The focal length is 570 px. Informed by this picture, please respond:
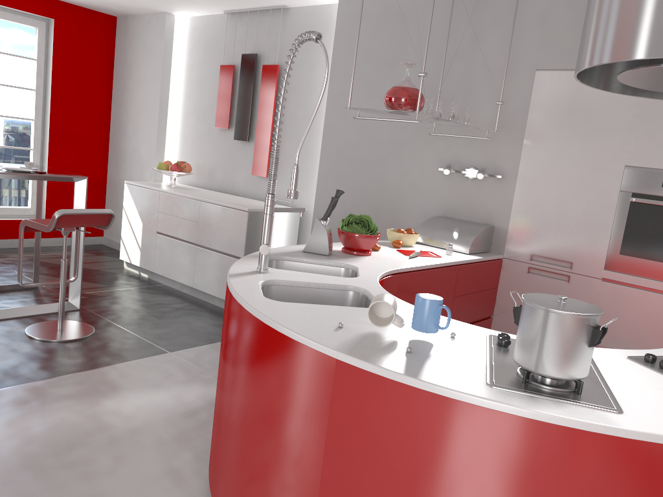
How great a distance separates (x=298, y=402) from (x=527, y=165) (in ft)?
8.36

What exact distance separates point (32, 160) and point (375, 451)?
5.97m

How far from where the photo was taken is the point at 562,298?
139cm

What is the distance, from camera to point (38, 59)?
6.01m

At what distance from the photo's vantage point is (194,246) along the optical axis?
4.95 m

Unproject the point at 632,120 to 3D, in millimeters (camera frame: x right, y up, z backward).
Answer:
(1659, 709, -3167)

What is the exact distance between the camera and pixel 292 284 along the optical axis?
2192mm

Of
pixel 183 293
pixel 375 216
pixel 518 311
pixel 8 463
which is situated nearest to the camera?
pixel 518 311

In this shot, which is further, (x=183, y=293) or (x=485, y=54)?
(x=183, y=293)

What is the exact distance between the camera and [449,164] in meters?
3.78

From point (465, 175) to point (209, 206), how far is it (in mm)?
2156

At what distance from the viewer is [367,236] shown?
2910mm

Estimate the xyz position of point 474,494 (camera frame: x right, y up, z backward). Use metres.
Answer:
(0.32, -0.56, -1.31)

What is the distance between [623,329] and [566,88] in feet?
4.69

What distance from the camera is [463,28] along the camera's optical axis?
149 inches

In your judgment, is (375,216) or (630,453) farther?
(375,216)

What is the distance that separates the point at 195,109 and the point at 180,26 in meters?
0.93

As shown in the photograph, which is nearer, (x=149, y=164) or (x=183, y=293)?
(x=183, y=293)

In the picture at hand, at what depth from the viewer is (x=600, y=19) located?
1.34m

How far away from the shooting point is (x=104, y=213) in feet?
11.9

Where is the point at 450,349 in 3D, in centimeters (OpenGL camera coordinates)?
(33, -28, -160)

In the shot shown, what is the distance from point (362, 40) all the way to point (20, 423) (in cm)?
334

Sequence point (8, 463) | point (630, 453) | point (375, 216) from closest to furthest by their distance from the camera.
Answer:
point (630, 453) < point (8, 463) < point (375, 216)
